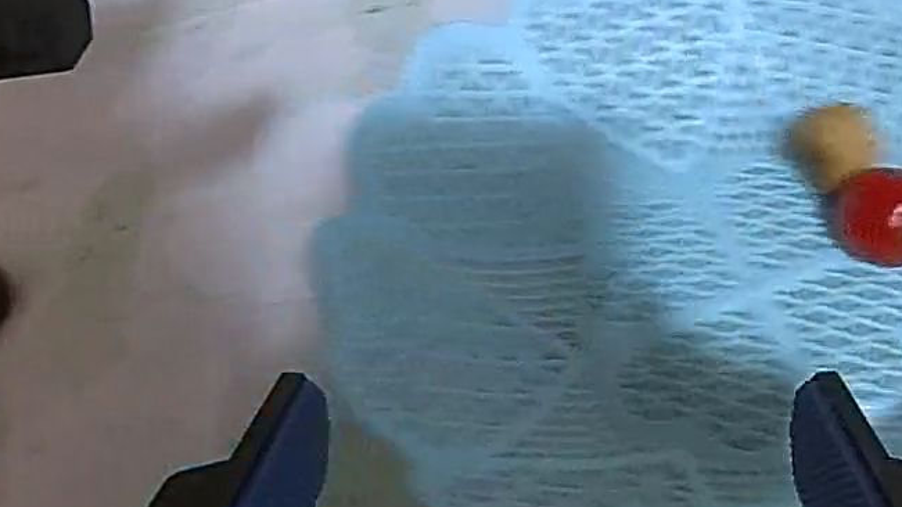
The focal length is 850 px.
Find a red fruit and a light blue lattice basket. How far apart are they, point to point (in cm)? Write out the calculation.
Red fruit: at (880, 211), depth ≈ 21.8 cm
Light blue lattice basket: at (579, 280), depth ≈ 25.0 cm
Gap in the image plane ≈ 8.3 cm
Depth gap = 25.0 - 21.8 = 3.2 cm
Distance = √(gap in the image plane² + depth gap²) = √(8.3² + 3.2²) = 8.9 cm
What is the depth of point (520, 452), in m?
0.19
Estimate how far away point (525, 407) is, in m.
0.21
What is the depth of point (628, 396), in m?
0.22
